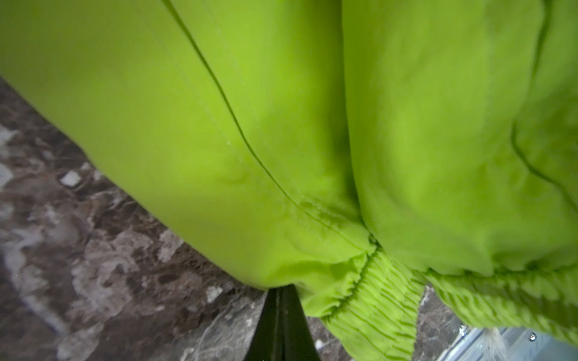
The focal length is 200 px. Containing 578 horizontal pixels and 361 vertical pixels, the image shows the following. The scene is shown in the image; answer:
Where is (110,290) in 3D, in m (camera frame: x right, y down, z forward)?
(-0.067, 0.040, 0.078)

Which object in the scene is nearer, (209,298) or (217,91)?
(217,91)

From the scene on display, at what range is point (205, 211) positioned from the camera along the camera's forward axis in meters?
0.077

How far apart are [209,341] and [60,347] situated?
0.054m

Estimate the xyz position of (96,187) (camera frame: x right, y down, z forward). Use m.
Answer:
(-0.065, 0.003, 0.071)

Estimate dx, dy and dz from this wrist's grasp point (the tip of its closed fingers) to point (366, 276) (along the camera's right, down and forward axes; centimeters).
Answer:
(4.1, -0.5, 0.6)

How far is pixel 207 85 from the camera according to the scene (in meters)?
0.063

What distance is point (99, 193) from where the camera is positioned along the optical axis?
0.234 ft

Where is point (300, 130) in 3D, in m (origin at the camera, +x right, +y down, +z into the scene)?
(0.006, -0.017, 0.076)

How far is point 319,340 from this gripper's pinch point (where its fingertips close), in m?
0.051

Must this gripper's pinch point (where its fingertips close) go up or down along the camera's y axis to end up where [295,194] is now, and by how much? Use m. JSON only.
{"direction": "up", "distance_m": 0.045}

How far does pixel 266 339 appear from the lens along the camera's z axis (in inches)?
2.45

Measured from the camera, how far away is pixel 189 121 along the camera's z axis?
6.5cm

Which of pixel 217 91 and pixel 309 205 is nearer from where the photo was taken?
pixel 217 91

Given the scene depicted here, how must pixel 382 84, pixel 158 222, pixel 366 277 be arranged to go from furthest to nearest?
pixel 366 277 > pixel 158 222 > pixel 382 84

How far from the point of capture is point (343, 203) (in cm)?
9.3

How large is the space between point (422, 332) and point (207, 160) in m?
0.202

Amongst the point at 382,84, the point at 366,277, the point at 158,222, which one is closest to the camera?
the point at 382,84

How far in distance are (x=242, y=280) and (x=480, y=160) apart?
0.320 ft

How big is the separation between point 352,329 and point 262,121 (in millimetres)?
103

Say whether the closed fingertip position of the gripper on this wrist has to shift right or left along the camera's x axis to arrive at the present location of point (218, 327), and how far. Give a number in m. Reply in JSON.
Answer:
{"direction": "left", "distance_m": 0.032}

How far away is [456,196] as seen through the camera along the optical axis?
0.220 ft

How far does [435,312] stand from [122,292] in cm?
21.0

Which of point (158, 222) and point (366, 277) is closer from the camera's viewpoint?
point (158, 222)

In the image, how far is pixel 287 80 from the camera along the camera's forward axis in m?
0.068

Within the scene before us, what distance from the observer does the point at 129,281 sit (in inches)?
3.13

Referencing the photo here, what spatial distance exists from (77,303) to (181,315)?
37 mm
